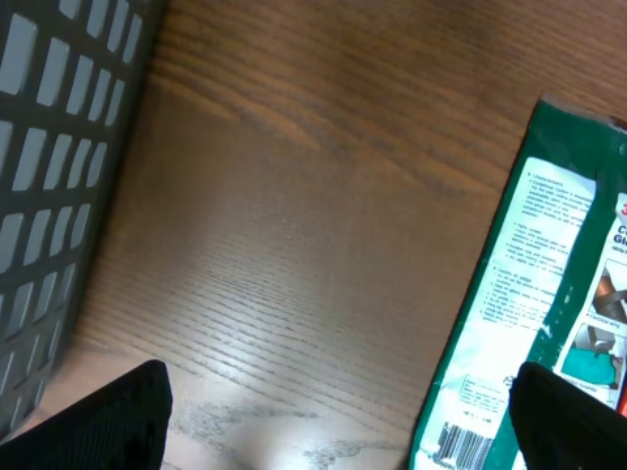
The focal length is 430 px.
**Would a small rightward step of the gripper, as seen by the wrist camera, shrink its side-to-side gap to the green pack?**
Yes.

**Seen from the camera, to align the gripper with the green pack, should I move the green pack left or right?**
Left.

